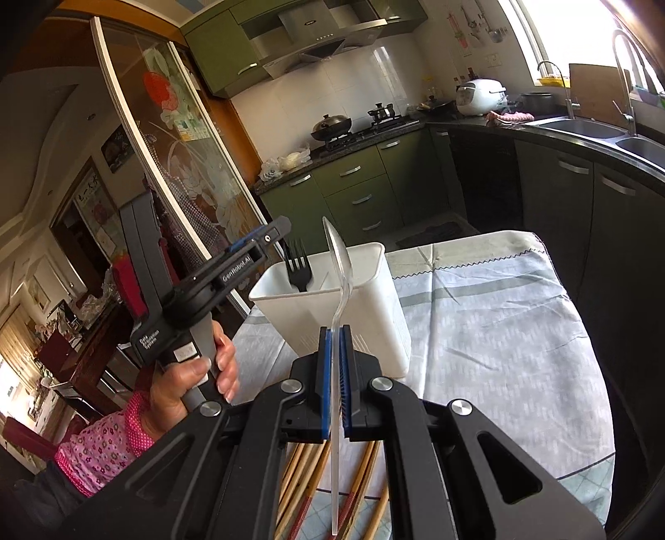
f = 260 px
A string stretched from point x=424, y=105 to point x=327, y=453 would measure 1.9m.
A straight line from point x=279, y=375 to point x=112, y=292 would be 1.8m long.
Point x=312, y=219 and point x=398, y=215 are 0.6m apart.
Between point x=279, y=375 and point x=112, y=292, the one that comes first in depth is point x=279, y=375.
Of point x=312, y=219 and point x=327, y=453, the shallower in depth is point x=327, y=453.
